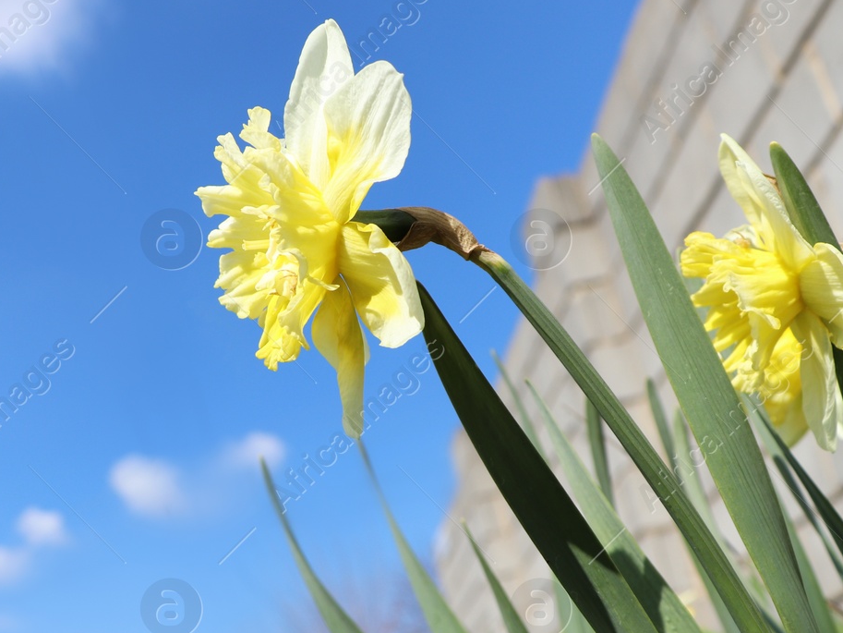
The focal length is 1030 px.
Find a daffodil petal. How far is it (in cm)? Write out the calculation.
Position in the image: (314, 96)
Edge pixels: (305, 173), (329, 20)
Apparent size = √((329 - 305)² + (173 - 20)²) = 155 px
Physical size ≈ 3.2 cm
Depth = focal length × physical size / apparent size = 1030 × 3.2 / 155 = 21.3 cm
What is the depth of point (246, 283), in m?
0.22
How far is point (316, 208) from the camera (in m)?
0.20
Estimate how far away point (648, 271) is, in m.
0.21
